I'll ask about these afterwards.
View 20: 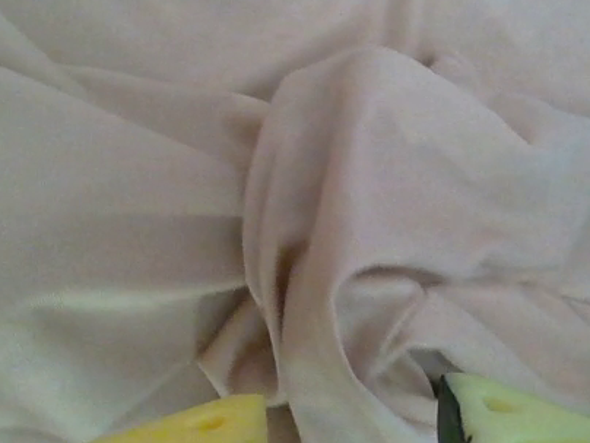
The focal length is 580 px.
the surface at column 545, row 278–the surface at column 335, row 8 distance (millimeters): 132
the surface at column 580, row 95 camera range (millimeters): 247
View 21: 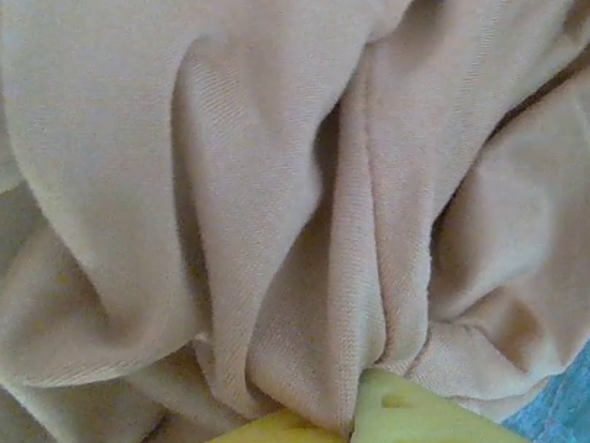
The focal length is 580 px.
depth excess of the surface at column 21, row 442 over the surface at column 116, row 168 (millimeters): 33
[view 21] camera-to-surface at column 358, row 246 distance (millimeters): 95
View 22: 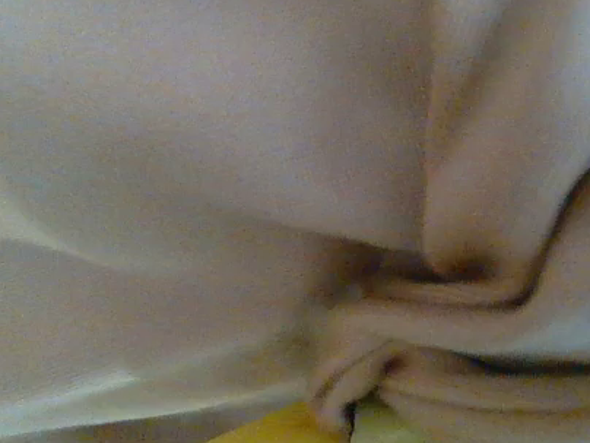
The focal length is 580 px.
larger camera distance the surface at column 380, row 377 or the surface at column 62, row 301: surface at column 62, row 301
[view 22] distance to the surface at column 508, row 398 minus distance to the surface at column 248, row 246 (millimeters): -27
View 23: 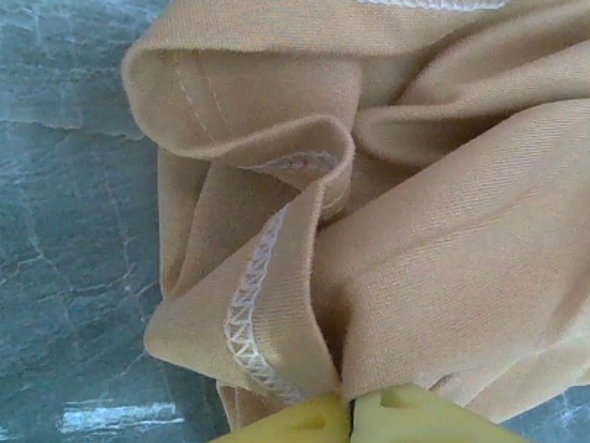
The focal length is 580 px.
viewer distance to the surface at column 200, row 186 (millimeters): 120
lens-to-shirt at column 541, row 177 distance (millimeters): 114
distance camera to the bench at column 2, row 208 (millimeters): 114
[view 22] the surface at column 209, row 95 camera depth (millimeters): 99
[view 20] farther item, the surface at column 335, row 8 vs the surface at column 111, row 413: surface at column 335, row 8
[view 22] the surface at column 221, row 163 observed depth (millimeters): 101
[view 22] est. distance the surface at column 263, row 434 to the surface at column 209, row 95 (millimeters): 55
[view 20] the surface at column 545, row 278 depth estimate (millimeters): 223
